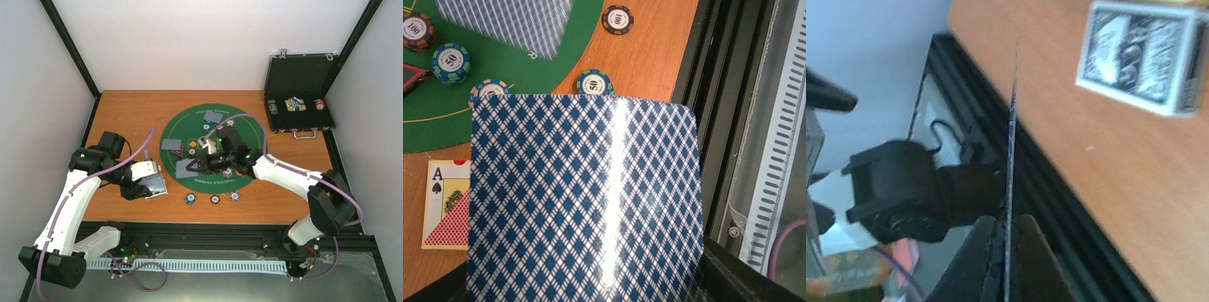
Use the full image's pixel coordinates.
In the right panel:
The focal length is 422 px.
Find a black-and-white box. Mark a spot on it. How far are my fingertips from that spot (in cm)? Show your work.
Where the fingertips would meet: at (1009, 239), depth ≈ 9.5 cm
Black-and-white box: at (1149, 58), depth ≈ 26.1 cm
Ahead = object depth - fingertip depth = 26.1 - 9.5 = 16.6 cm
Right of the fingertips ≈ 8.9 cm
Down from the fingertips ≈ -5.4 cm
Distance = sqrt(ahead^2 + right^2 + down^2) = sqrt(16.6^2 + 8.9^2 + (-5.4)^2) = 19.6 cm
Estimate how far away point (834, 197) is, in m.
0.363
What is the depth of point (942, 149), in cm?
59.3
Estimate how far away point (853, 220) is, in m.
0.350
